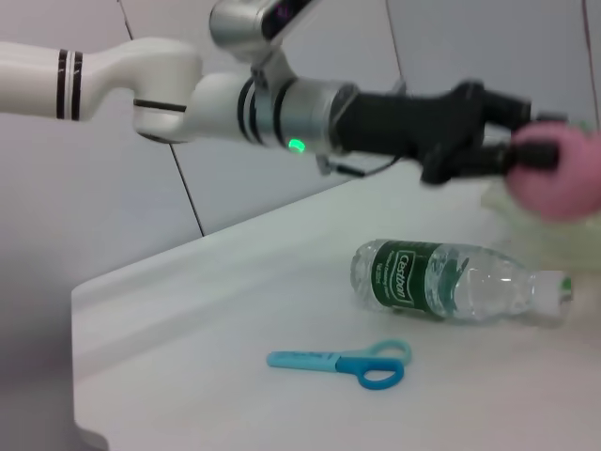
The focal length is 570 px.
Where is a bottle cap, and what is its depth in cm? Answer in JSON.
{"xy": [551, 295], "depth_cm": 40.0}
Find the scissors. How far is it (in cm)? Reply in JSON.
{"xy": [360, 362], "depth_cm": 43.3}
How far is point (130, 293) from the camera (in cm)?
74.2
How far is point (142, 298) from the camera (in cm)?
71.5
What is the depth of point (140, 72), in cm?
51.1
